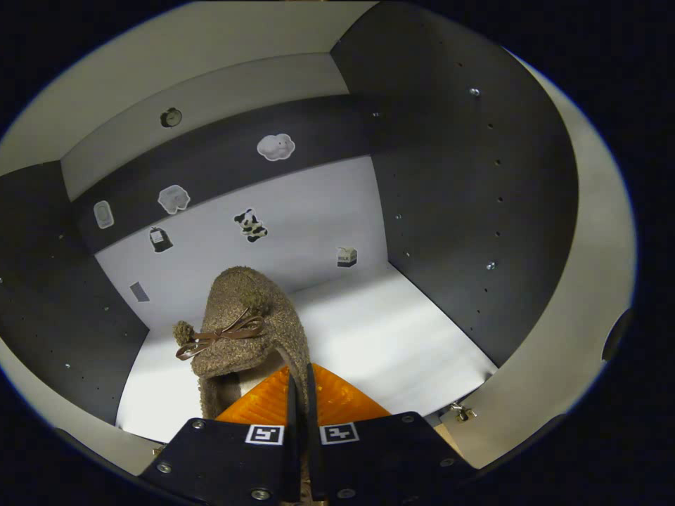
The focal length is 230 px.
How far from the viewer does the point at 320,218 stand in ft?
1.095

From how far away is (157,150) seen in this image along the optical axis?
0.656 feet

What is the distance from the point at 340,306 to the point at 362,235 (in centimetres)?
13.5

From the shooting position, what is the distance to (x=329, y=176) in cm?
30.8

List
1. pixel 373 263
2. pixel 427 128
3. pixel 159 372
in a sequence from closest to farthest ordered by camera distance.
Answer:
pixel 427 128
pixel 159 372
pixel 373 263

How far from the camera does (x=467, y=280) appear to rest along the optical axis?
20.6 centimetres

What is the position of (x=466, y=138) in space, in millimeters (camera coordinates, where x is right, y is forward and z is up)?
(109, 136, 102)

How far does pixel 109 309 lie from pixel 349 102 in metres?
0.540

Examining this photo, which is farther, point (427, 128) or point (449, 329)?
point (449, 329)

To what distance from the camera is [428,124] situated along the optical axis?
0.168 meters

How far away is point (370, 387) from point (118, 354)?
37.9 cm

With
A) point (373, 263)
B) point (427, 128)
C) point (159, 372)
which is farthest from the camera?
point (373, 263)

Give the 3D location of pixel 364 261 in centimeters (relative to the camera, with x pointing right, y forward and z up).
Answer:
(4.9, 40.0, -1.8)

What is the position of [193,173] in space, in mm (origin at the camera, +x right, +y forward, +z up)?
(-186, 237, 125)

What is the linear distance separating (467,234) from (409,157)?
115mm

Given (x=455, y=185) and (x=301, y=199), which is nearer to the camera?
(x=455, y=185)

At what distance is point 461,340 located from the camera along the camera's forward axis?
0.228 meters

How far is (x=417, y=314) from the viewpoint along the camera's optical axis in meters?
0.288

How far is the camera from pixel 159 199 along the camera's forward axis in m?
0.231

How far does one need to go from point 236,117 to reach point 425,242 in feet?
1.003

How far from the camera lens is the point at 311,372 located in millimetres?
118

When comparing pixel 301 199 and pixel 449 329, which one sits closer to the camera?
pixel 449 329

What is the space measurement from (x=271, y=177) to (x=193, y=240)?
0.154 metres
